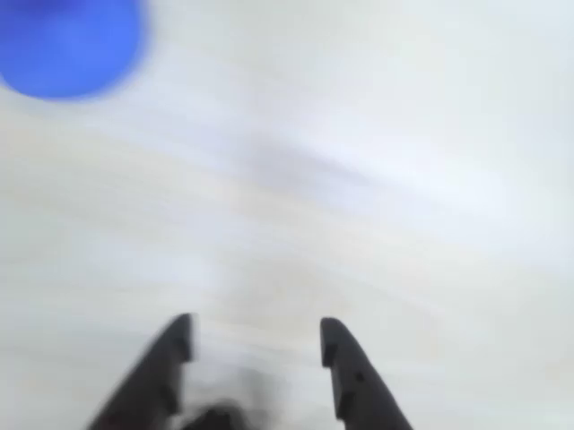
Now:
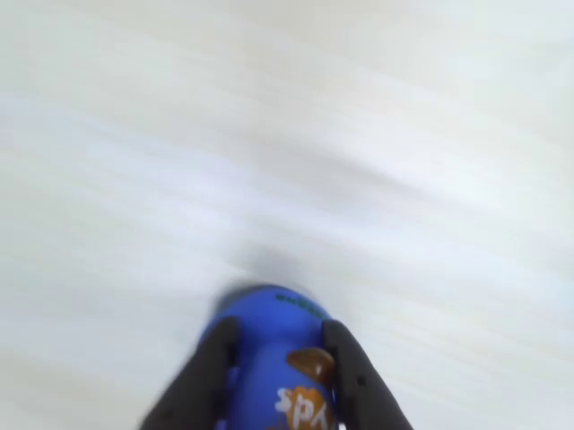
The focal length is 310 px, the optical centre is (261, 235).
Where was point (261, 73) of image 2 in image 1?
out of view
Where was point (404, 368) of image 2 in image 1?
[284, 159]
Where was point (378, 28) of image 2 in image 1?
out of view
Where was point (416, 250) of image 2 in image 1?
[289, 57]
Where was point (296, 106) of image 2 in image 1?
out of view
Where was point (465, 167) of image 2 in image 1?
out of view
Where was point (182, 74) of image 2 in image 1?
out of view
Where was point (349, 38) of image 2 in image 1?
out of view
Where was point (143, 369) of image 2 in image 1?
[62, 160]
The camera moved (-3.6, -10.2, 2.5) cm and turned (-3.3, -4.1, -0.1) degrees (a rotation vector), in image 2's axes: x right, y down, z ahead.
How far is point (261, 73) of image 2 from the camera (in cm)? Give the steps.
Same point in image 1: out of view, so can't triangulate
Depth by eye: about 11.6 cm
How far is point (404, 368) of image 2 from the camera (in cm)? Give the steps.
Same point in image 1: (284, 159)
Lens distortion: small
Corrected for the turn = (284, 159) rotated by (3.3, 4.1, 0.1) degrees = (307, 139)
Shift in y = 139 - 368 = -229 px
Pixels from centre = 139 - 235 = -96 px
Depth = (focal length * move down - pixels from centre * move ahead) / shift = (310 * (-10.2) - (-96) * 2.5) / (-229) = (-3162 - (-240)) / (-229) = -2922 / (-229) = 12.8 cm
